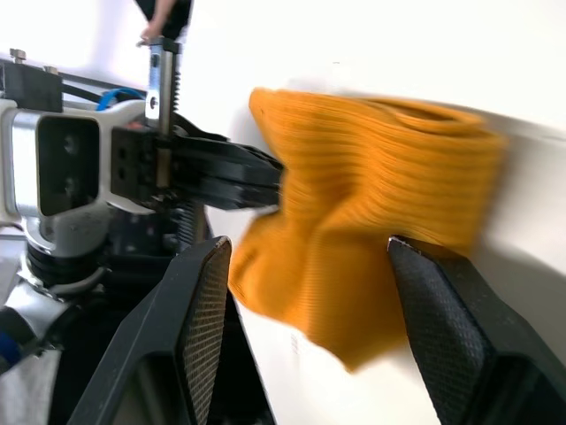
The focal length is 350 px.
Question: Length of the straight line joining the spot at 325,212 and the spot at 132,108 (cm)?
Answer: Around 12.6 cm.

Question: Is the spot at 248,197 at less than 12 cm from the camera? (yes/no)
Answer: no

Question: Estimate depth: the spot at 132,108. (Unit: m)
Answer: I'd estimate 0.178 m.

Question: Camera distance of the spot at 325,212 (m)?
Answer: About 0.110 m.

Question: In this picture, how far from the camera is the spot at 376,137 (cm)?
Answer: Roughly 8.7 cm.

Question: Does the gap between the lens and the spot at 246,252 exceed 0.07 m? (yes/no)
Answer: yes

